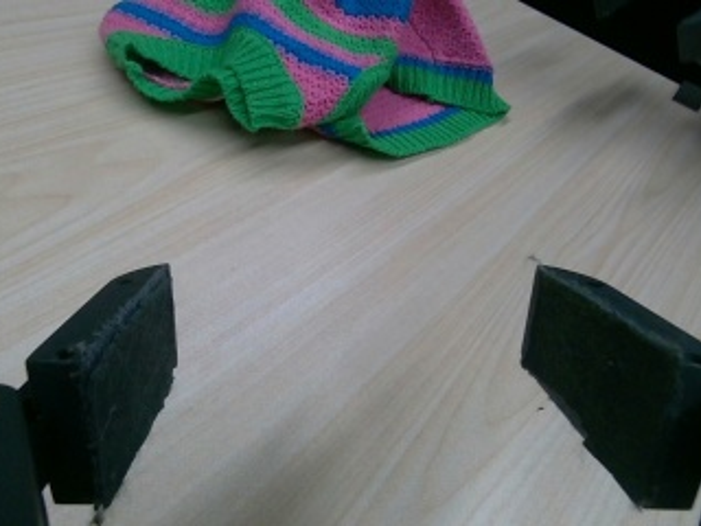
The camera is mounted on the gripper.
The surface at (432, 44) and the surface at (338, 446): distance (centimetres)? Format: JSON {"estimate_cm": 23.4}
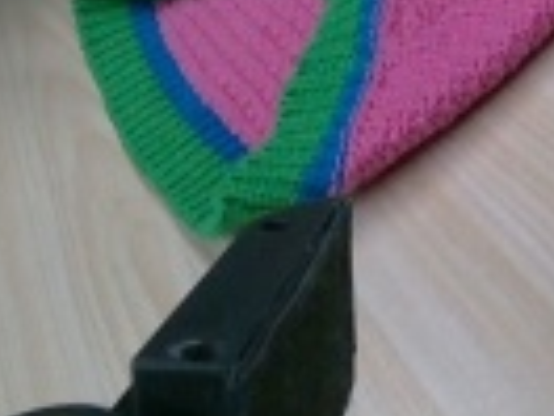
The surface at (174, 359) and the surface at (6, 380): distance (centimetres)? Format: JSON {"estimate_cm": 19.0}
